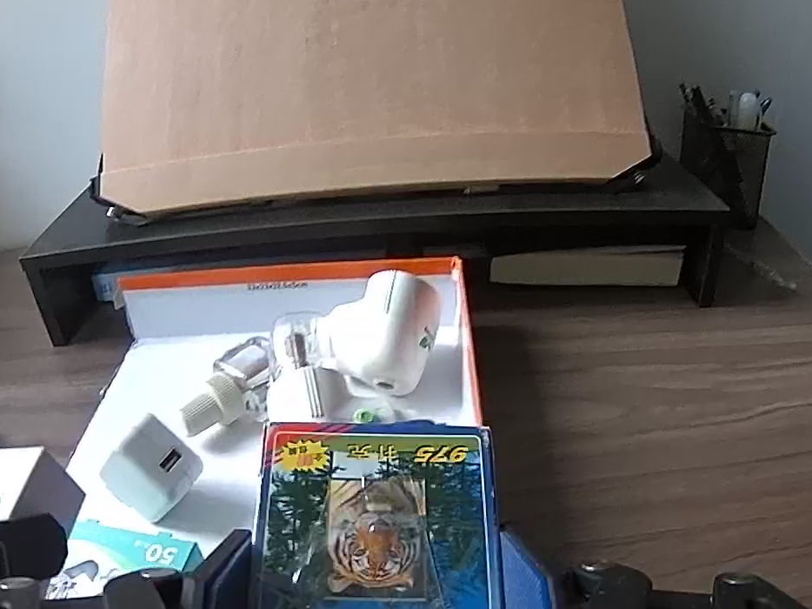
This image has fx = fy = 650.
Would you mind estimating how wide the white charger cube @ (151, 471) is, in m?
About 0.038 m, judging by the image.
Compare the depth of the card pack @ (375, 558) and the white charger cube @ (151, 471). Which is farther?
The white charger cube is deeper.
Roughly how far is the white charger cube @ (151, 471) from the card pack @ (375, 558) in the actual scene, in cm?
Somewhere around 17.7 cm.
